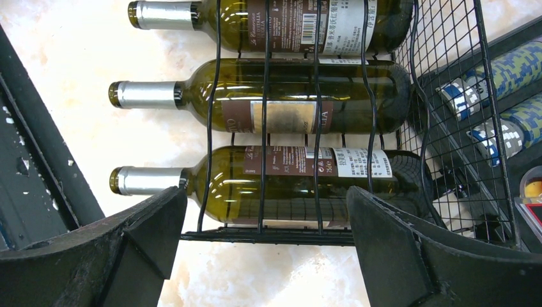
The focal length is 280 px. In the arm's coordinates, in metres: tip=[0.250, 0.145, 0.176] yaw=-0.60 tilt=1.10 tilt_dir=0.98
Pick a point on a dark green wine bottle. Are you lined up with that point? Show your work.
Dark green wine bottle: pixel (232, 207)
Spot straight below the gripper: (266, 200)
Error right in the image ≈ -0.032 m
Error up in the image ≈ -0.003 m
Image right, in the arm's axes = (cos(yaw), sin(yaw)) = (cos(-0.60), sin(-0.60)) = (0.825, -0.565)
Image up, in the arm's axes = (-sin(yaw), cos(yaw)) = (0.565, 0.825)
Move = error right × image right + error up × image up = -0.032 × (0.825, -0.565) + (-0.003) × (0.565, 0.825) = (-0.028, 0.016) m
Goal = tip + move = (0.250, 0.145) + (-0.028, 0.016) = (0.222, 0.161) m
Distance to move = √((-0.028)² + 0.016²) = 0.032 m
Lined up (within 0.02 m)? 0.032 ≥ 0.02, so no
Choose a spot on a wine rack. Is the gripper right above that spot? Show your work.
Wine rack: pixel (457, 181)
Spot straight below the gripper: (266, 200)
Error right in the image ≈ 0.183 m
Error up in the image ≈ 0.022 m
Image right, in the arm's axes = (cos(yaw), sin(yaw)) = (cos(-0.60), sin(-0.60)) = (0.825, -0.565)
Image up, in the arm's axes = (-sin(yaw), cos(yaw)) = (0.565, 0.825)
Move = error right × image right + error up × image up = 0.183 × (0.825, -0.565) + 0.022 × (0.565, 0.825) = (0.163, -0.085) m
Goal = tip + move = (0.250, 0.145) + (0.163, -0.085) = (0.413, 0.060) m
Distance to move = √(0.163² + (-0.085)²) = 0.184 m
Lined up (within 0.02 m)? 0.184 ≥ 0.02, so no
